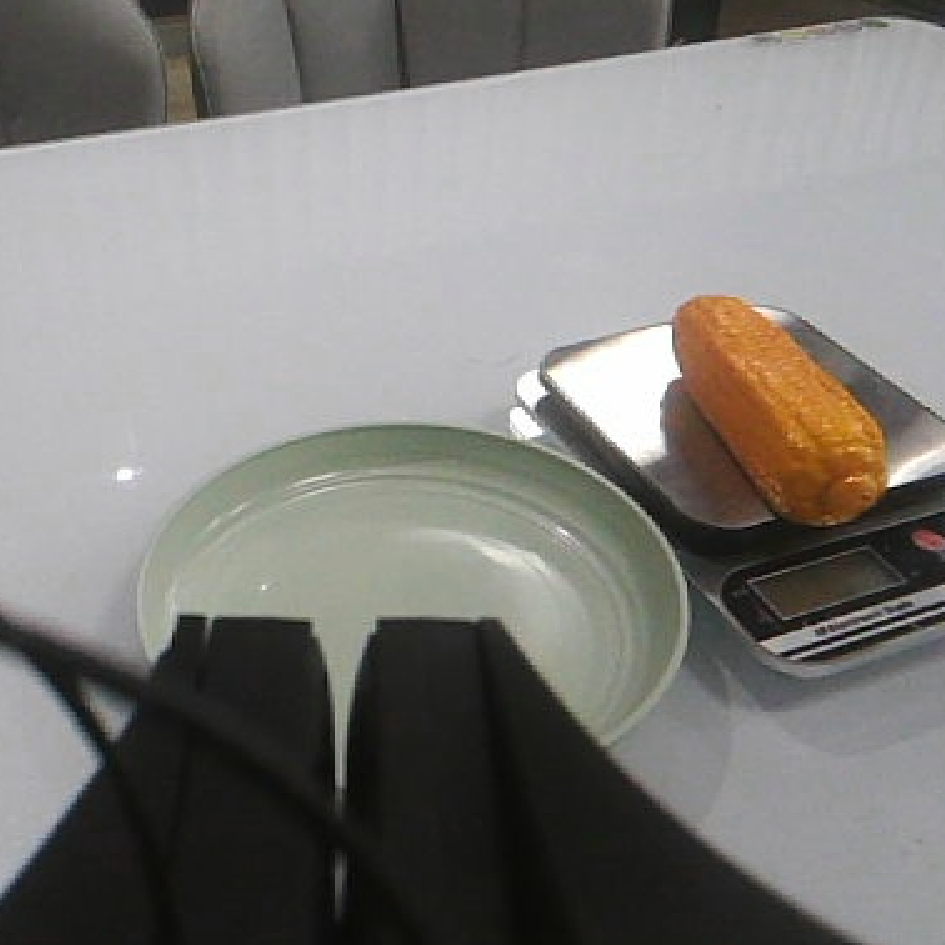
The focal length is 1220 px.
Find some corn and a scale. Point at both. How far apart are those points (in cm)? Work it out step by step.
Corn: at (811, 448), depth ≈ 43.8 cm
Scale: at (823, 598), depth ≈ 44.3 cm
Offset in the image plane ≈ 5.4 cm
Depth offset = 44.3 - 43.8 = 0.5 cm
Total distance = sqrt(offset in the image plane^2 + depth offset^2) = sqrt(5.4^2 + 0.5^2) = 5.4 cm
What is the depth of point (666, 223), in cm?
75.9
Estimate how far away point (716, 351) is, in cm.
49.9
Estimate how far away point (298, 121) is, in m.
0.925
